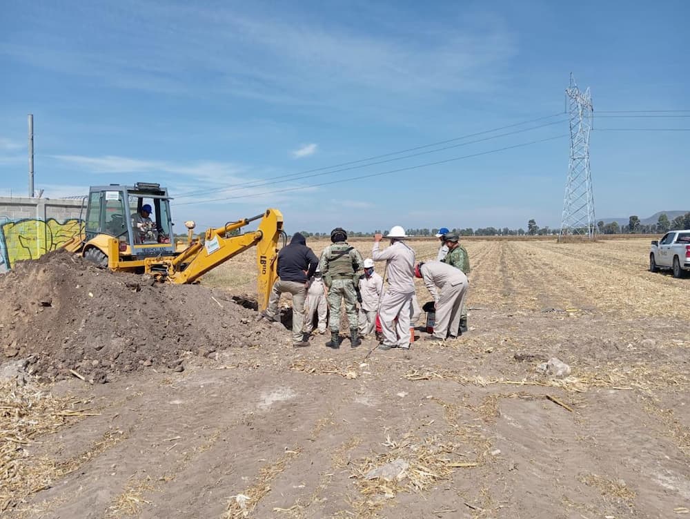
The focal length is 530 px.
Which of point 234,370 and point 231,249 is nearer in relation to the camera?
point 234,370

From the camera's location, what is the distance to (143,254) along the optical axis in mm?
11367

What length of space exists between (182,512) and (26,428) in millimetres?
2628

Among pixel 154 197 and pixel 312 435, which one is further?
pixel 154 197

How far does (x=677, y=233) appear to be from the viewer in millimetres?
20703

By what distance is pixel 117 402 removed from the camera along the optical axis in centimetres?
653

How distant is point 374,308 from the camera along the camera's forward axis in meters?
10.3

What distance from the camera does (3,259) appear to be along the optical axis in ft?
54.8

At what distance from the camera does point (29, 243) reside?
679 inches

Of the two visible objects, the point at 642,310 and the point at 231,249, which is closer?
the point at 231,249

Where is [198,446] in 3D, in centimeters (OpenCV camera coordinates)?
(-142, 182, 514)

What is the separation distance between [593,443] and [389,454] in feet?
6.94

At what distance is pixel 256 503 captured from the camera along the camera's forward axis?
4.05 meters

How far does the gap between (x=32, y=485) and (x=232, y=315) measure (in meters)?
5.61

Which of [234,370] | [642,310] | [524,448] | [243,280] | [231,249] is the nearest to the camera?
[524,448]

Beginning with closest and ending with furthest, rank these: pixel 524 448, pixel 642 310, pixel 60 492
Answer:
pixel 60 492
pixel 524 448
pixel 642 310

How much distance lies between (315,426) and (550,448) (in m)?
2.36

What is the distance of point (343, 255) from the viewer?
29.8ft

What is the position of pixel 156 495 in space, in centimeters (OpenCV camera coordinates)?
(-150, 188, 423)

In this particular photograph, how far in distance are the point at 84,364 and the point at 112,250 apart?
369 cm

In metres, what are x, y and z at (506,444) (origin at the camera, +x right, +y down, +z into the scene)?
(1.55, 1.78, 5.09)

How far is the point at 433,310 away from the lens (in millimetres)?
10227

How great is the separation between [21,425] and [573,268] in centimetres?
2551
